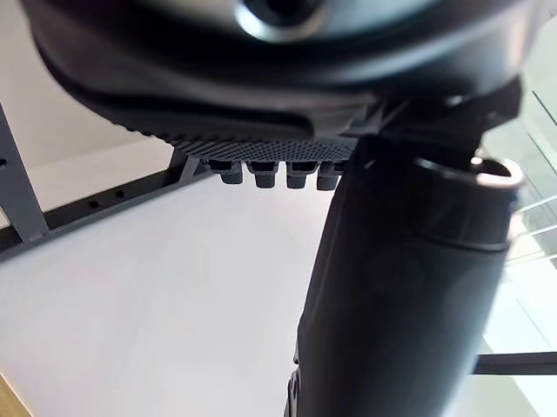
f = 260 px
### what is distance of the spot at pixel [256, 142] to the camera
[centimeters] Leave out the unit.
6.2

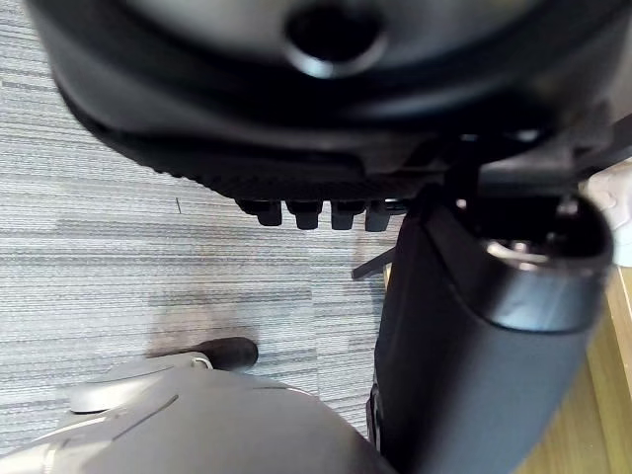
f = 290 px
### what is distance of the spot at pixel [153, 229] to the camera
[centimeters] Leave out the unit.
52.2

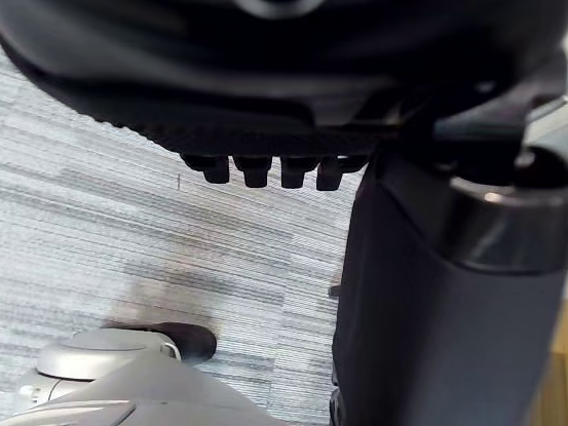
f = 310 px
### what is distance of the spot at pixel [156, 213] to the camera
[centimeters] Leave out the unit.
54.3

